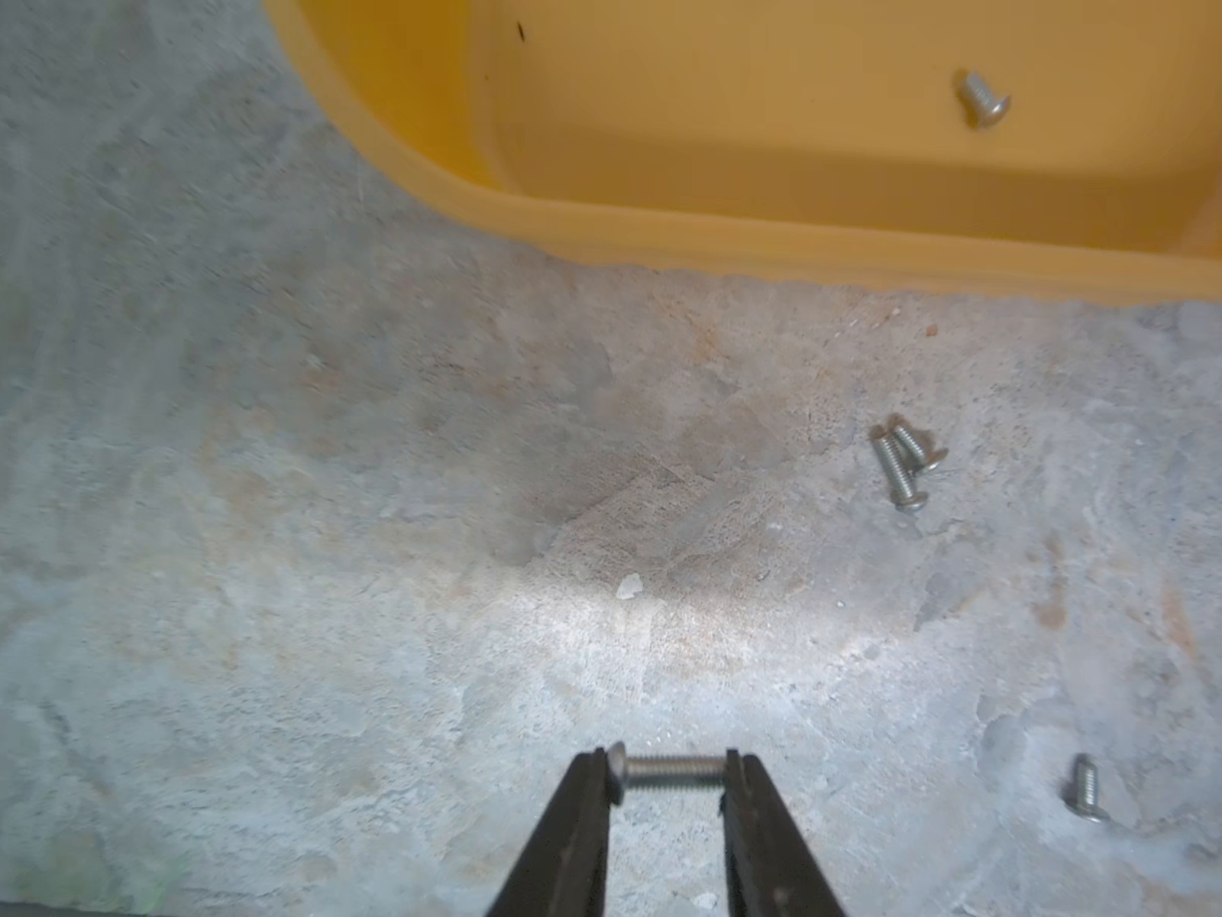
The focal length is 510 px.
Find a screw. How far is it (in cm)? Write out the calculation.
Location: (908, 498)
Opposite edges: (875, 438), (917, 511)
Size in the image = √((917 - 875)² + (511 - 438)²) = 84 px
Physical size ≈ 2.4 cm
Depth = focal length · physical size / size in the image = 510 · 2.4 / 84 = 14.6 cm
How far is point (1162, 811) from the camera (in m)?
0.17
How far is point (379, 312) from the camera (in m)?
0.15
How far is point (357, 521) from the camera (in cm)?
15.7
